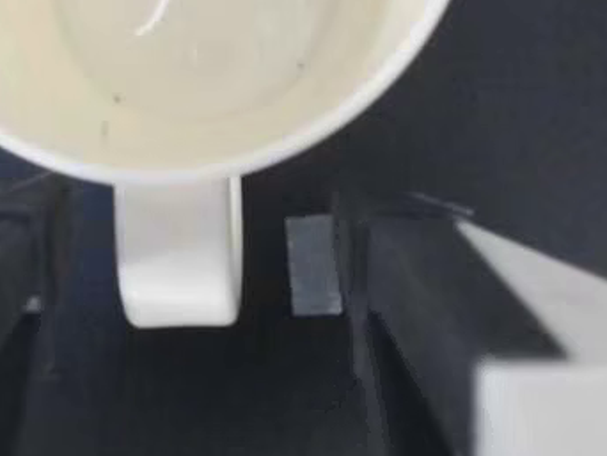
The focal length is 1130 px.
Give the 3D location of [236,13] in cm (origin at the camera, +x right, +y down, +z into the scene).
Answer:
(-1.3, -4.2, 21.8)

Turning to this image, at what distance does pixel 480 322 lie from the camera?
3.07 inches

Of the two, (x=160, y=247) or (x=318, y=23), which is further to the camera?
(x=318, y=23)

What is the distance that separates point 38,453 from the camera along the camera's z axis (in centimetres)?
22.1

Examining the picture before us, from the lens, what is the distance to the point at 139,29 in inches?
8.56

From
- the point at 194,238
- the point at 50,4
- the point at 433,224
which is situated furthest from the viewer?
the point at 50,4

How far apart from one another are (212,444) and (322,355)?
0.091 ft

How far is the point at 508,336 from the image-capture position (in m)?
0.076

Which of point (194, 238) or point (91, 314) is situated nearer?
point (194, 238)

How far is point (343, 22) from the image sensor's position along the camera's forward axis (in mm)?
213

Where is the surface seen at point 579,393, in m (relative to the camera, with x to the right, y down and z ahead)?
(0.016, 0.010, 0.069)

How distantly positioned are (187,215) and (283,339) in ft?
0.247

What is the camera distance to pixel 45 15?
0.206 metres

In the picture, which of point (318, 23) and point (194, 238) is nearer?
point (194, 238)

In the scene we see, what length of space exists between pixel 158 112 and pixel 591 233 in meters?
0.086

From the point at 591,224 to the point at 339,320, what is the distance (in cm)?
5.1

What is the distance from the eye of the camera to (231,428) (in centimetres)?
22.2

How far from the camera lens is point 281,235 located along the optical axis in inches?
8.71

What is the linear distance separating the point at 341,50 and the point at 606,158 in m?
0.056

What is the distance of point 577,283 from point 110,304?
146 millimetres

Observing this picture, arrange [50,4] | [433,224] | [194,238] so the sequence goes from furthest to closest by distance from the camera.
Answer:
[50,4] > [194,238] > [433,224]

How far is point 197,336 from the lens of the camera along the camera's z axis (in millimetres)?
221

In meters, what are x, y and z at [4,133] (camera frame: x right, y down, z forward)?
(-0.035, -0.011, 0.131)
